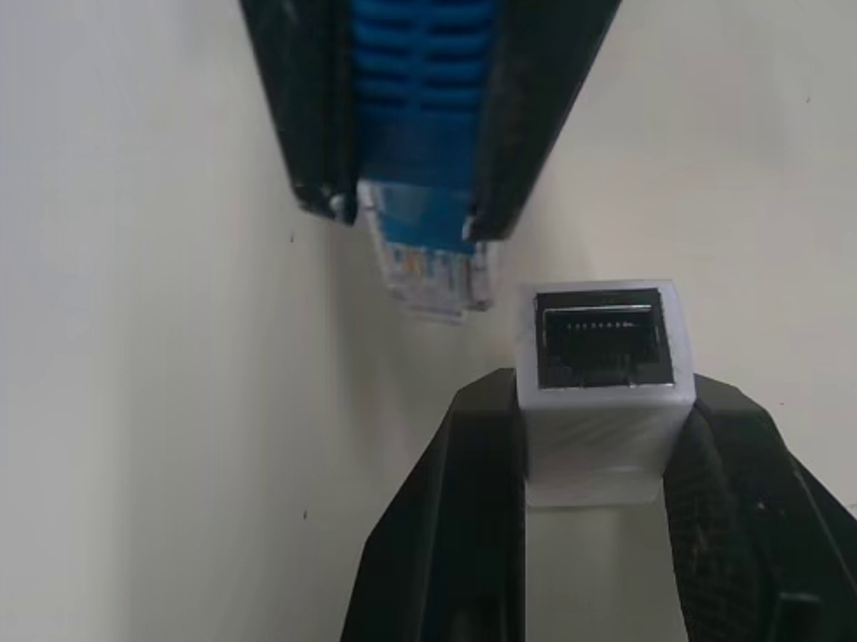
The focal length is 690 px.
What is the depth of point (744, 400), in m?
0.082
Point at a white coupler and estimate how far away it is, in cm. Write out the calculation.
Pixel: (603, 375)
Edge pixels: (519, 397), (694, 390)
Apparent size = √((694 − 519)² + (397 − 390)²) = 175 px
Actual size ≈ 2.0 cm
Depth = focal length × actual size / apparent size = 690 × 2.0 / 175 = 7.9 cm
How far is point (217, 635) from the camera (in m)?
0.100
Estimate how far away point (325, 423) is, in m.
0.111
